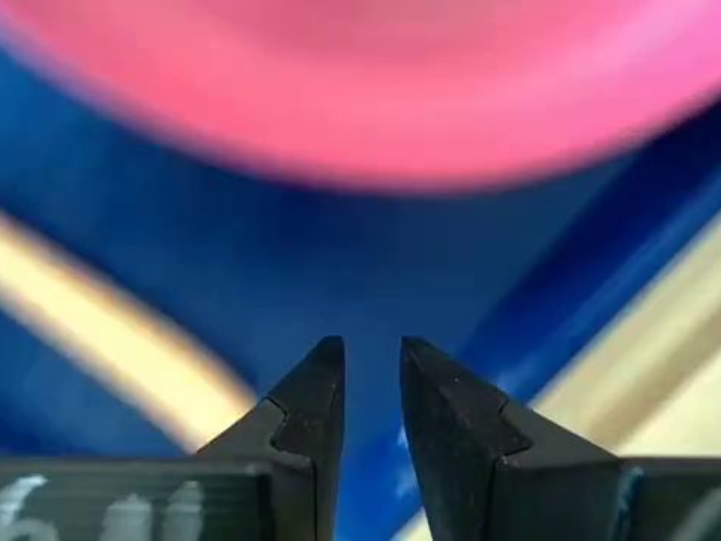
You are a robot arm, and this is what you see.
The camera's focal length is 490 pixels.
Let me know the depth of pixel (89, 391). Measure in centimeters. 14.5 centimeters
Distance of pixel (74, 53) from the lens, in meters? 0.091 meters
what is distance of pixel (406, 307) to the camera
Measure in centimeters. 15.5 centimeters
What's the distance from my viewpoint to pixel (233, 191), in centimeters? 13.8 centimeters
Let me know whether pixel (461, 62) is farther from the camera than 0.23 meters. No
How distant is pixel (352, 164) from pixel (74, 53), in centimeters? 5.9 centimeters
